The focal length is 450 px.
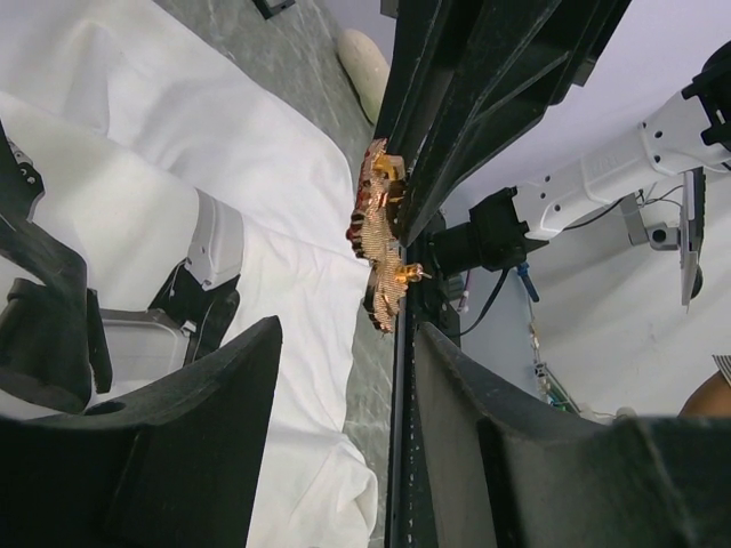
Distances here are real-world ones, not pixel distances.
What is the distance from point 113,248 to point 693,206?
81.1cm

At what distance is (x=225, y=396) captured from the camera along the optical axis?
3.71 inches

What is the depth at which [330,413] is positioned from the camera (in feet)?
1.144

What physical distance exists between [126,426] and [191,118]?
0.296 metres

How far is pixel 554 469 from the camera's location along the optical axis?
47 mm

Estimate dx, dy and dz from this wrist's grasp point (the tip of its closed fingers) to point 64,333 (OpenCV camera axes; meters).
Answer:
(-0.097, 0.002, 0.002)

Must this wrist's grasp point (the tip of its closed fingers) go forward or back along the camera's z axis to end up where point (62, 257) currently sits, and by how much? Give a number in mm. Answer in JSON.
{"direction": "forward", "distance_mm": 25}

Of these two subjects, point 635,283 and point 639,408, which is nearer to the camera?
point 635,283

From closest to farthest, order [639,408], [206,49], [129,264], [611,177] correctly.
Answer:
[129,264], [206,49], [611,177], [639,408]

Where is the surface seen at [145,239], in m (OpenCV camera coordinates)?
(-0.114, -0.020, 0.232)

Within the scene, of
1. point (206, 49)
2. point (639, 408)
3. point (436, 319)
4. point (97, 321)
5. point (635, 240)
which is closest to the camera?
point (97, 321)

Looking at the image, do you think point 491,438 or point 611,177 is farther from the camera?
point 611,177

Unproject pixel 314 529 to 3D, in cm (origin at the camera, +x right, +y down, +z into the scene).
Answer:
(-3.2, 16.5, 28.9)

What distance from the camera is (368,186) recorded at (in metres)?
0.105

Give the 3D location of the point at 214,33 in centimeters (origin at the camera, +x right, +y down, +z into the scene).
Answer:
(-12.7, -20.6, 37.5)

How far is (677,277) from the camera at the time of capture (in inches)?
47.51

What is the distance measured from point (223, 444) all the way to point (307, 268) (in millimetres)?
272

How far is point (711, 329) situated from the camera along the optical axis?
136.6 centimetres

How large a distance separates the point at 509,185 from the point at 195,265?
76.7 cm

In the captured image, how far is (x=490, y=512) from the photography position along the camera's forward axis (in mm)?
63

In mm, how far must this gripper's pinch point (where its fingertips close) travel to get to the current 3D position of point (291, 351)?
195

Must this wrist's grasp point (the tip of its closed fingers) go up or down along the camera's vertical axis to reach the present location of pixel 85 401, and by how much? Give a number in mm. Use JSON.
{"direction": "down", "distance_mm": 24}

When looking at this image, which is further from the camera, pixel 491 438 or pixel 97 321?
pixel 97 321

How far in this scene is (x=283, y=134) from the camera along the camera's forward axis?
0.392 meters

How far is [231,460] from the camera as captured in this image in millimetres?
99

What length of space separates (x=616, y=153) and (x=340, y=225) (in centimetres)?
27.8

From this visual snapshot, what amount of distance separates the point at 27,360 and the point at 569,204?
0.483m
